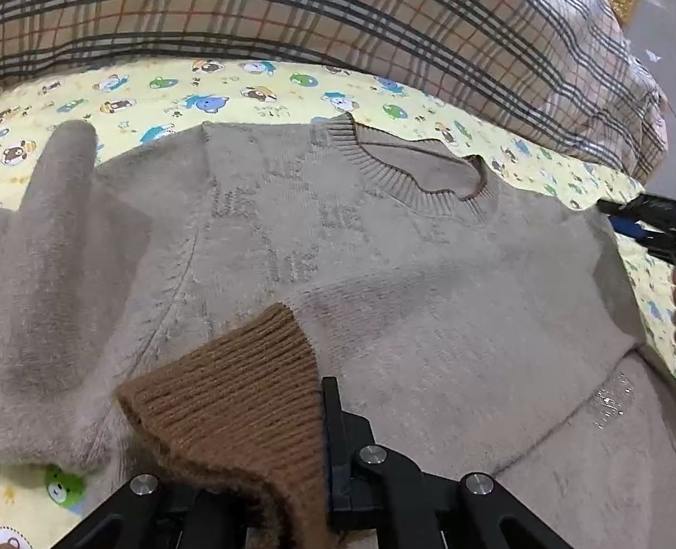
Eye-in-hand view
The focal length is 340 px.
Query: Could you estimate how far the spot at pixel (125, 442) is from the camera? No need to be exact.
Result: The depth is 97 mm.
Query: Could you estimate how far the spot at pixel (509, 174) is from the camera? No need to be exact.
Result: The depth is 400 mm.
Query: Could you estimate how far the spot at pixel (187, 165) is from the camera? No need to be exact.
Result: The depth is 196 mm.
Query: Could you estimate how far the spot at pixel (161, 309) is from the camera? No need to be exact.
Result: The depth is 138 mm.
